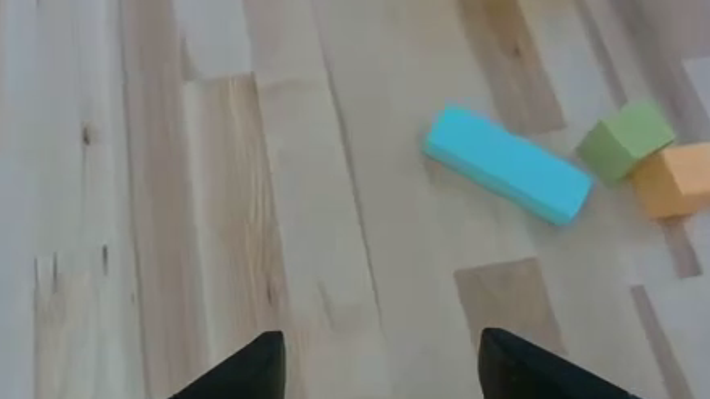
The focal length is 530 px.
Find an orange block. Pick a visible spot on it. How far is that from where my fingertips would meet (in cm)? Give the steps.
Where the fingertips would meet: at (382, 355), depth ≈ 11.0 cm
Orange block: at (681, 178), depth ≈ 26.6 cm
Forward = object depth − fingertip depth = 26.6 − 11.0 = 15.6 cm
Right of the fingertips ≈ 16.8 cm
Down from the fingertips ≈ -6.3 cm
Distance = √(forward² + right² + down²) = √(15.6² + 16.8² + (-6.3)²) = 23.8 cm
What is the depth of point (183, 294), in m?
0.272
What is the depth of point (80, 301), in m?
0.271
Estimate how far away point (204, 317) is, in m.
0.269
